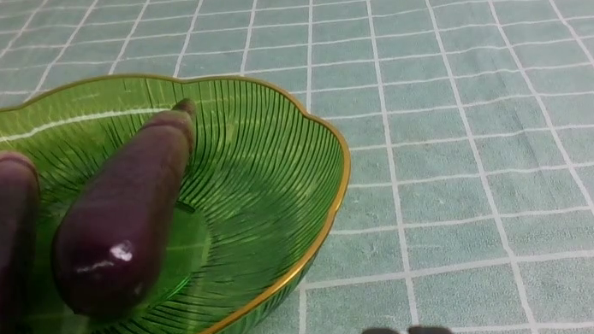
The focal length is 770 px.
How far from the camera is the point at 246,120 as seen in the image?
44.9cm

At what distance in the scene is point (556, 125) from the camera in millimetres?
447

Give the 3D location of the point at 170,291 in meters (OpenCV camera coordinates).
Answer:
(-0.057, 0.058, 0.364)

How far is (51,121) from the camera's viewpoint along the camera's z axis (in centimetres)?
46.3

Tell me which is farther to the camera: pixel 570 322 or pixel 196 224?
pixel 196 224

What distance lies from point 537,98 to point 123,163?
10.04 inches

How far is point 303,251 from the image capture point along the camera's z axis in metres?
0.33

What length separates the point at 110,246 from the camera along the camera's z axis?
334mm

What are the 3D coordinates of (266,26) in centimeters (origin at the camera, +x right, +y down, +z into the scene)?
(-2.4, -11.3, 63.6)

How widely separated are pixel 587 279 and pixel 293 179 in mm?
159

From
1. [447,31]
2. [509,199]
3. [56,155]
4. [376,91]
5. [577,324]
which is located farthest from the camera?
[447,31]

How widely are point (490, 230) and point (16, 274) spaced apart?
0.22 metres

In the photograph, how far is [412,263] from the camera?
1.178 feet

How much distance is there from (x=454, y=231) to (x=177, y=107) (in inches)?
7.14

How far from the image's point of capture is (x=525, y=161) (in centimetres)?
42.0

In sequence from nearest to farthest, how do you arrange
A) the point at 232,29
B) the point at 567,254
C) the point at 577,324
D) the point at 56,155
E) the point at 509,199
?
the point at 577,324, the point at 567,254, the point at 509,199, the point at 56,155, the point at 232,29

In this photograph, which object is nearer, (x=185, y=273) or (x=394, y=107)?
(x=185, y=273)

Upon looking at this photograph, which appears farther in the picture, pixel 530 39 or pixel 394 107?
pixel 530 39

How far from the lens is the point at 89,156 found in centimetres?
45.9

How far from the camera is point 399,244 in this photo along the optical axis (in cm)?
37.3

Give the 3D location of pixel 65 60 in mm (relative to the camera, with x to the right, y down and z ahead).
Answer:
(-176, -82, 622)

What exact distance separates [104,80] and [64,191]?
0.07 m

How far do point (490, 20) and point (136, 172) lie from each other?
0.33m
